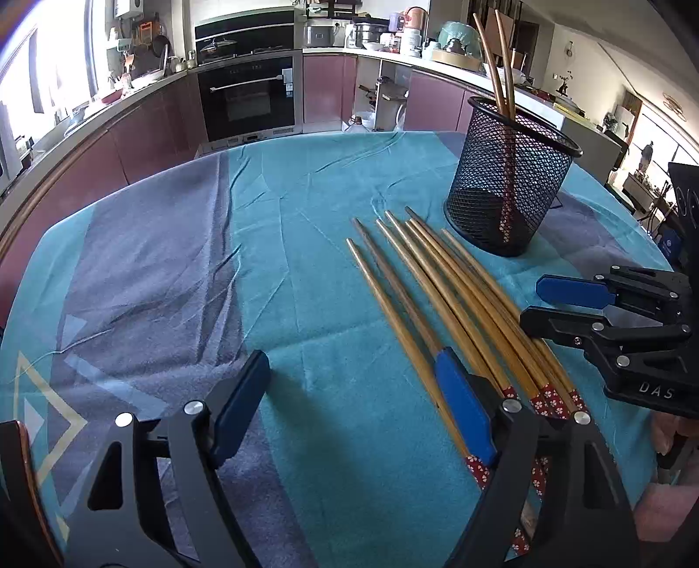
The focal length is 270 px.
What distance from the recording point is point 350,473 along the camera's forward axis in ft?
0.299

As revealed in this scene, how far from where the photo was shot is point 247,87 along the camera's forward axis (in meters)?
1.562

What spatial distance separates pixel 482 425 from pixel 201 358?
0.127 meters

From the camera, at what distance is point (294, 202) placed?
19.9 centimetres

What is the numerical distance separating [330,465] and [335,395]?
0.107ft

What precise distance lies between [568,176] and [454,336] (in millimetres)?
415

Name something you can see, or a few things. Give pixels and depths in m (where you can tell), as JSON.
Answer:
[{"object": "black mesh holder", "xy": [511, 175]}, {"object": "tablecloth", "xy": [184, 262], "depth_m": 0.155}, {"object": "oven", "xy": [249, 96], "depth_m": 1.633}]

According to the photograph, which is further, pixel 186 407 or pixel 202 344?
pixel 202 344

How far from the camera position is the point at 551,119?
463mm

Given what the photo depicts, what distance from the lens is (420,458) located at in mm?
96

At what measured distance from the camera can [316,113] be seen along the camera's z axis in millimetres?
1954

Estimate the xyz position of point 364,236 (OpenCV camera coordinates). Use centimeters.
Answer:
(0.8, -3.1, 17.9)

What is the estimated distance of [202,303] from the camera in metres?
0.137

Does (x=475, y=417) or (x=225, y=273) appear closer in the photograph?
(x=475, y=417)

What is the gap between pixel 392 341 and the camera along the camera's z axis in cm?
13.2

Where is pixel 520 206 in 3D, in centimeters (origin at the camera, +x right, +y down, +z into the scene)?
(11.3, -5.1, 14.9)

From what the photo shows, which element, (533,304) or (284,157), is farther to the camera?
(284,157)

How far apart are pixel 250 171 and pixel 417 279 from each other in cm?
18.0
